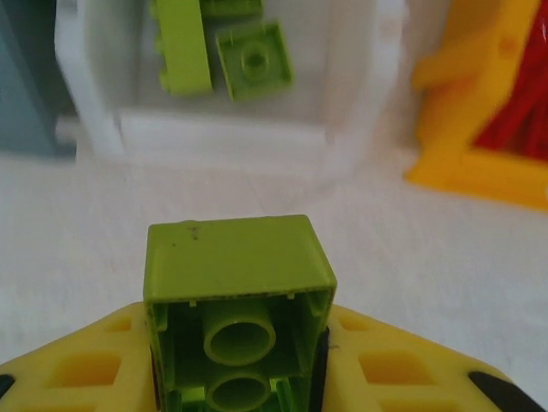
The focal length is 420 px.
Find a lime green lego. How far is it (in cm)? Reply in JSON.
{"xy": [239, 291], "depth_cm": 6.7}
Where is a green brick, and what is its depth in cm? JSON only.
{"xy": [176, 6], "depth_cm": 18.6}
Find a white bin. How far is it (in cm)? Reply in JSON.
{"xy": [338, 3], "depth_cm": 21.1}
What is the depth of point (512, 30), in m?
0.14
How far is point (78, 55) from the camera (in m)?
0.15
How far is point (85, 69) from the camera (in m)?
0.15
